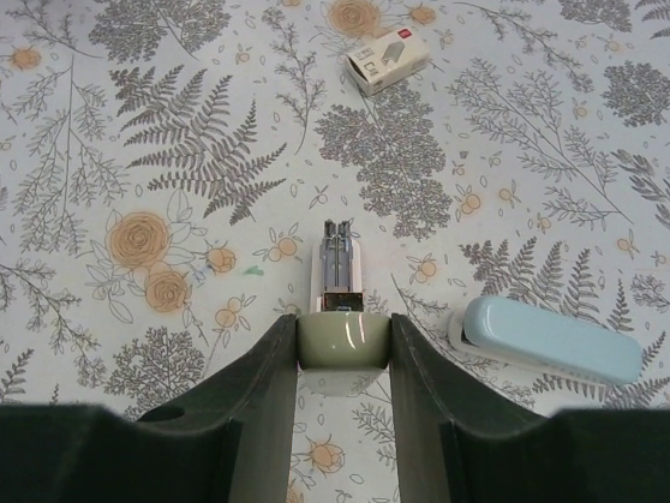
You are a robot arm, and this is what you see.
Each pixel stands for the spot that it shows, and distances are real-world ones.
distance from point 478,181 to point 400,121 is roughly 7.2 centimetres
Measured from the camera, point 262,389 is 8.5 centimetres away.
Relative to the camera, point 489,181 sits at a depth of 33.2 centimetres.
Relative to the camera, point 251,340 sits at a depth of 29.5 centimetres.
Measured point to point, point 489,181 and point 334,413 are 19.0 centimetres apart.
